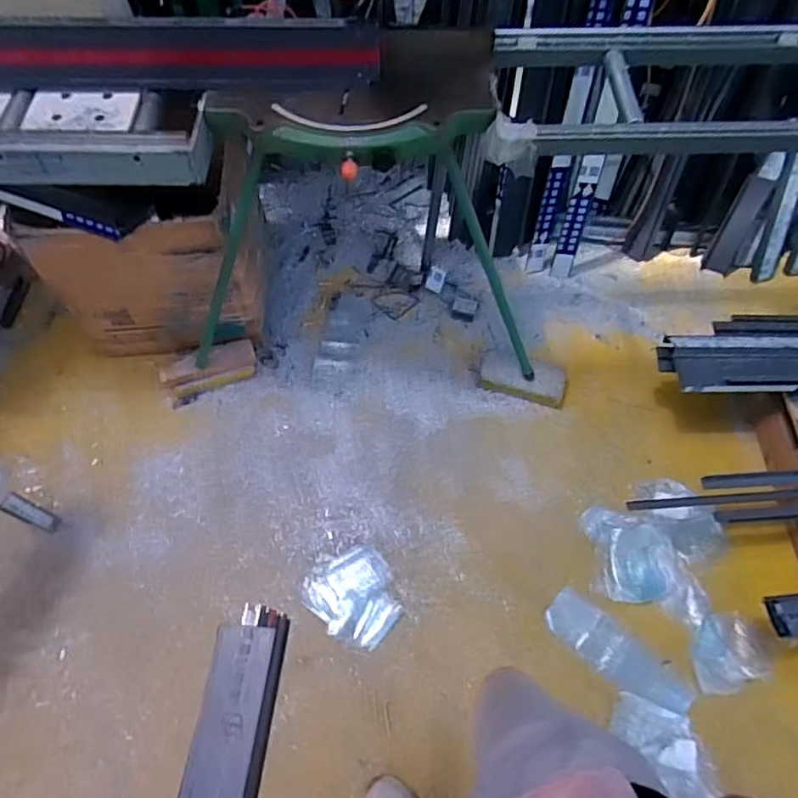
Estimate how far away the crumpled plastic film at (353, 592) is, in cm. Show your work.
Edges: (316, 566), (381, 643)
Physical size ≈ 24.9 cm
Size in the image = √((381 - 316)² + (643 - 566)²) = 101 px
Focal length ≈ 580 px
Distance from the camera = focal length · physical size / size in the image = 580 · 24.9 / 101 = 143.0 cm
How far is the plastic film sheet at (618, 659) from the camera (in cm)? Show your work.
Edges: (553, 600), (686, 714)
Physical size ≈ 41.4 cm
Size in the image = √((686 - 553)² + (714 - 600)²) = 175 px
Distance from the camera = focal length · physical size / size in the image = 580 · 41.4 / 175 = 137.2 cm
